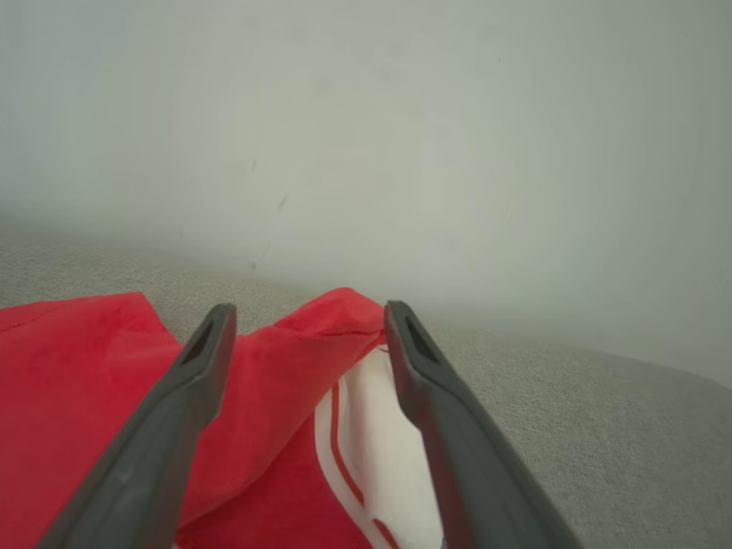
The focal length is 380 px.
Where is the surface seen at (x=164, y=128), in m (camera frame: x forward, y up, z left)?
(0.296, 0.123, 0.169)

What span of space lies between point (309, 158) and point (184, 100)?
110mm

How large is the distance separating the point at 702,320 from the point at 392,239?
34.9 cm

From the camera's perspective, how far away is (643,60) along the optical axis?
0.939 feet

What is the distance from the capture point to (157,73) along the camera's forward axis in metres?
0.272

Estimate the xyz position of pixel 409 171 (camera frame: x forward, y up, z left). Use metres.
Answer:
(0.328, 0.088, -0.036)

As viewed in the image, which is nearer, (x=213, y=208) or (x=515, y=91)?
(x=515, y=91)

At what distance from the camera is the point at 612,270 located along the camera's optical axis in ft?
1.281

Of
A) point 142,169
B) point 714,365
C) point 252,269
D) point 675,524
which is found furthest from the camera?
point 714,365

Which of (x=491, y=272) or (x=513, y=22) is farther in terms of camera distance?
(x=491, y=272)

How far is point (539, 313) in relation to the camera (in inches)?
16.48

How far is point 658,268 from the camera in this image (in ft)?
1.281

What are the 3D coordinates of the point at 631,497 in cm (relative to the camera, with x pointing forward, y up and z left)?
(25.1, -14.2, -16.8)

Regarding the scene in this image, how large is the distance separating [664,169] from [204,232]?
1.343ft

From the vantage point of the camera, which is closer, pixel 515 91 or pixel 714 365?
pixel 515 91

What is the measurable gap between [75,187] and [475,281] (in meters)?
0.400

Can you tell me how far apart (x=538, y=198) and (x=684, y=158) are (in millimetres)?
116

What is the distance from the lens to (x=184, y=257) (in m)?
0.366

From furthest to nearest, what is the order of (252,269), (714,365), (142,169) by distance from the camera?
(714,365) → (252,269) → (142,169)

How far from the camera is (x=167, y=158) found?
12.21 inches

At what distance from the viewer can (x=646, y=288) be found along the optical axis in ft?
1.325

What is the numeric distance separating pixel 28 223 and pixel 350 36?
35.6cm

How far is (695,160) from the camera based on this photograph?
1.084 ft
